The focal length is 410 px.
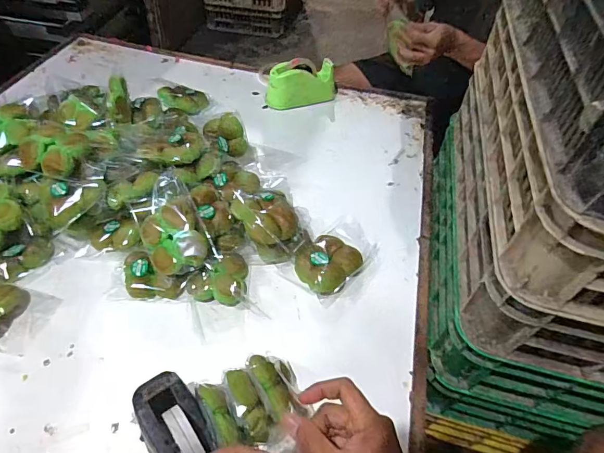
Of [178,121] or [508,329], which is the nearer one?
[508,329]

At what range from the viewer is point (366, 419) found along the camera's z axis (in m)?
0.361

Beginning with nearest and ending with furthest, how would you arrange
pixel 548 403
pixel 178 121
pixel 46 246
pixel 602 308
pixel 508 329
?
pixel 602 308, pixel 508 329, pixel 548 403, pixel 46 246, pixel 178 121

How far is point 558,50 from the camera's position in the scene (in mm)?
506

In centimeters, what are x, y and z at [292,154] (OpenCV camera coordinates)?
(-2.5, -17.6, 99.0)

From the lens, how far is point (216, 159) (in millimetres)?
833

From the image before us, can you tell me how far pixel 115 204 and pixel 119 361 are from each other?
10.88 inches

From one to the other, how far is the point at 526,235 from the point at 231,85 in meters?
0.954

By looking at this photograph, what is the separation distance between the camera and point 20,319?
637 mm

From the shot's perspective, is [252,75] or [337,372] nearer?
[337,372]

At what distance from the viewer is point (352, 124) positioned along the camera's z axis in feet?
3.677

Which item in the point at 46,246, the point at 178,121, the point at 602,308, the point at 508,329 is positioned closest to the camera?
the point at 602,308

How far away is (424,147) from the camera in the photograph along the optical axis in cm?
104.9

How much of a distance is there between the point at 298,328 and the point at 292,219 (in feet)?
0.663

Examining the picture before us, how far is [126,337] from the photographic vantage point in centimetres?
66.1

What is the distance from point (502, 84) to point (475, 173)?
0.137 metres

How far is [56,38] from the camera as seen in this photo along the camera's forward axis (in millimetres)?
1337

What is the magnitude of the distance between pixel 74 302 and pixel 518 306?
67.5cm

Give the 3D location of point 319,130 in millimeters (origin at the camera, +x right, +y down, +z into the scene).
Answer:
(44, -257, 1096)

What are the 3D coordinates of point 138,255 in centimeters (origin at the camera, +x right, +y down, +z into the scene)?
(-29.6, 5.3, 70.8)

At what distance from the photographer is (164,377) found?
52.2 cm

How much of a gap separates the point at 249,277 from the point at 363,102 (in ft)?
2.261
